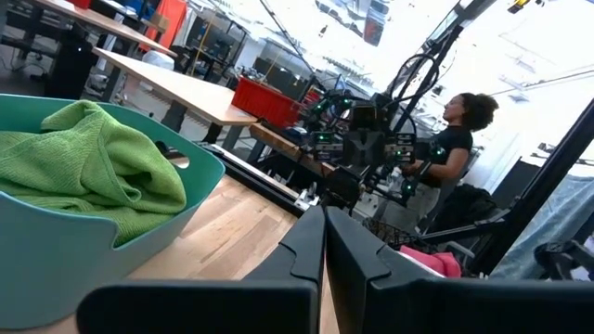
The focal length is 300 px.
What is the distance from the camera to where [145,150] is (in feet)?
1.02

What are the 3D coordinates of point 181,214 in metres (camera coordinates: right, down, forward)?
(-0.134, 0.051, 0.340)

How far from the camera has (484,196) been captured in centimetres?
249.2

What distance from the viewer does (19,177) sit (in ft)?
0.77

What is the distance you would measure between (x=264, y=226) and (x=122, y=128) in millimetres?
353

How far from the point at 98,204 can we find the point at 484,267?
75.2 cm

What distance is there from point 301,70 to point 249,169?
4.43 meters

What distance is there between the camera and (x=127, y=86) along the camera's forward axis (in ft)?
11.55

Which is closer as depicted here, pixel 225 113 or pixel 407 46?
pixel 225 113

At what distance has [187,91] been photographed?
5.545 ft

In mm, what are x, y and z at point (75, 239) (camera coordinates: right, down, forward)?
(-148, 46, 196)

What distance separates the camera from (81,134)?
0.25 metres

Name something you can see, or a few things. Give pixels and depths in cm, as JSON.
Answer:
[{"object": "person", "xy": [454, 139], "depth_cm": 197.2}]

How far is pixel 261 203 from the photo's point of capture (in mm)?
694

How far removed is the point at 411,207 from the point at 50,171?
1960 millimetres

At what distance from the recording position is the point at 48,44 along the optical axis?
10.636ft

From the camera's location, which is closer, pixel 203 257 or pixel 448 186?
pixel 203 257
